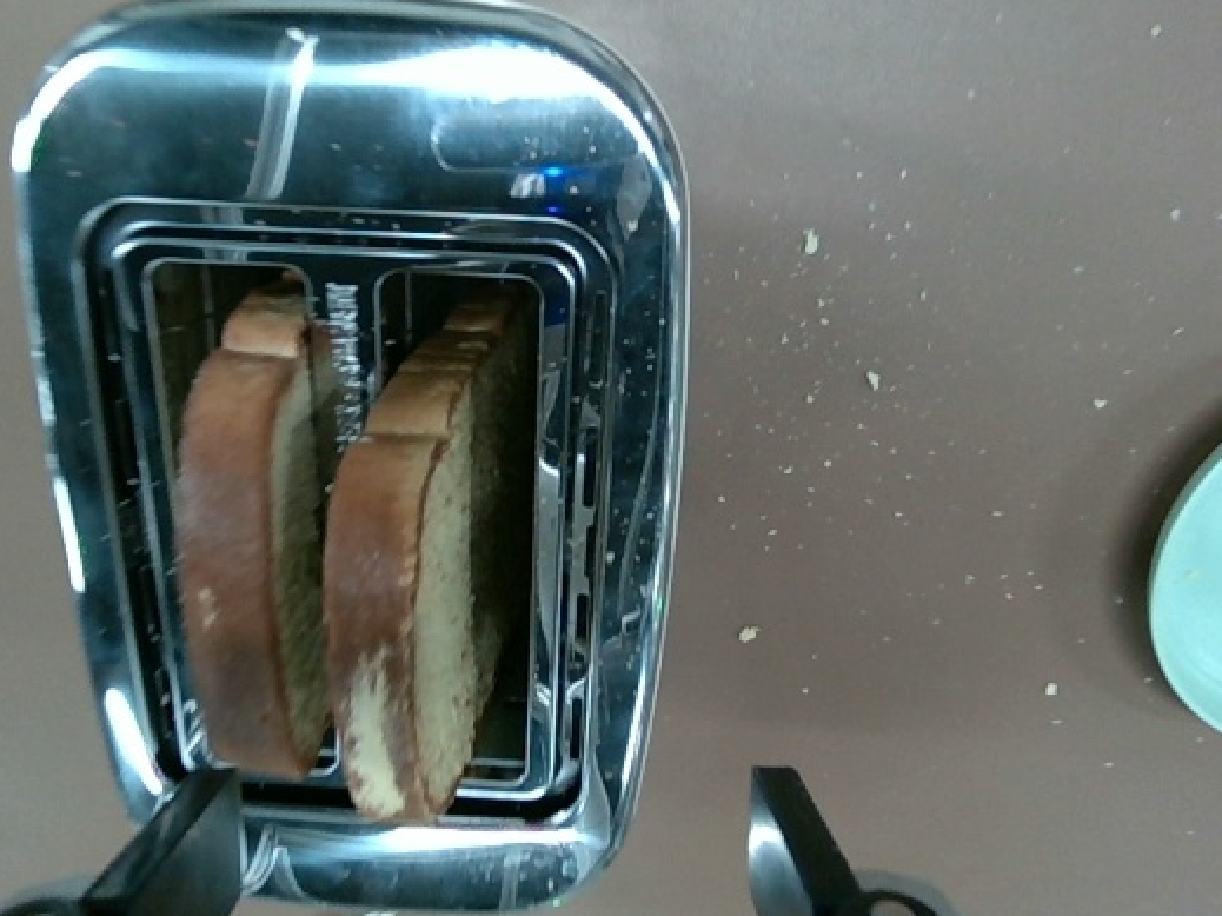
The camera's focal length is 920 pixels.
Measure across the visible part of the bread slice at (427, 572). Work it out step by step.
Physical span ≈ 11.2 cm
Edges: (420, 821), (434, 336)
Span in pixels = √((434 - 420)² + (821 - 336)²) = 485 px
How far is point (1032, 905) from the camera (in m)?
0.49
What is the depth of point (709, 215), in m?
0.37
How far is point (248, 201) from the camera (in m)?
0.19
